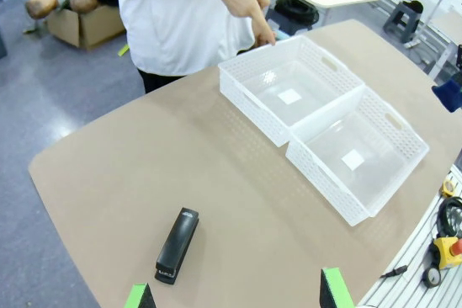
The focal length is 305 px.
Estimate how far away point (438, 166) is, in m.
0.63
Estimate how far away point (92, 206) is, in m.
0.51
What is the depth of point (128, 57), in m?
2.06
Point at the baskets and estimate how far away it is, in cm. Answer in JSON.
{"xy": [318, 122], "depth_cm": 58.4}
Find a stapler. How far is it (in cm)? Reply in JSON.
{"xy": [177, 243], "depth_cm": 44.5}
